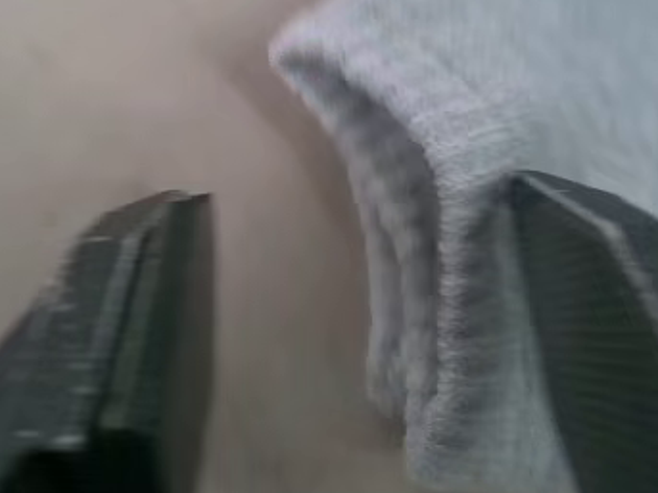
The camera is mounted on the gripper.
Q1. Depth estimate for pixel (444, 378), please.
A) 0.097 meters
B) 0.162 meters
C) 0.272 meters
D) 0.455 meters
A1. A) 0.097 meters

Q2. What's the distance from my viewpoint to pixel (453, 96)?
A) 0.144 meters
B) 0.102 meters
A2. B) 0.102 meters

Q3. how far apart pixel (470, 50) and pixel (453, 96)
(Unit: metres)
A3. 0.014 meters

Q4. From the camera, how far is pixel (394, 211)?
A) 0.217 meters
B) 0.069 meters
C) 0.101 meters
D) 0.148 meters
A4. C) 0.101 meters

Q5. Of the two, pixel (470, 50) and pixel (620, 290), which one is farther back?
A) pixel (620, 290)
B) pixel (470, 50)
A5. B) pixel (470, 50)

